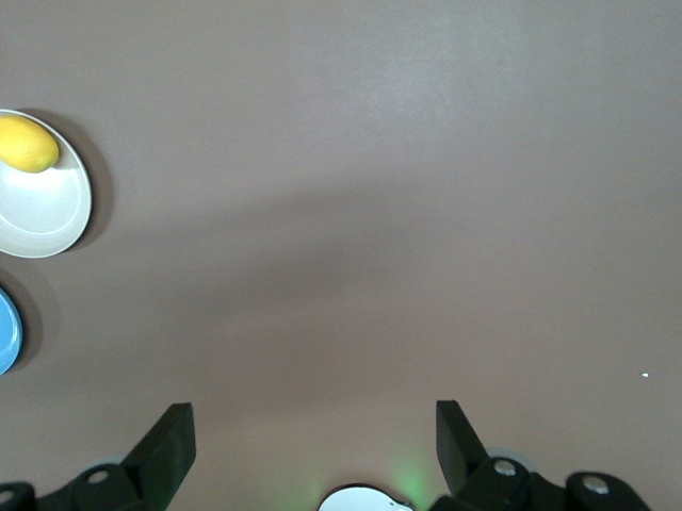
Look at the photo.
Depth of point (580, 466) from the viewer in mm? 650 mm.
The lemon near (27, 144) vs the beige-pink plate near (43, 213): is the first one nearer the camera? Yes.
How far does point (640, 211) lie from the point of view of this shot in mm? 539 mm.
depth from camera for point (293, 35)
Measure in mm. 504 mm.
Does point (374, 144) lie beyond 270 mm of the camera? Yes.
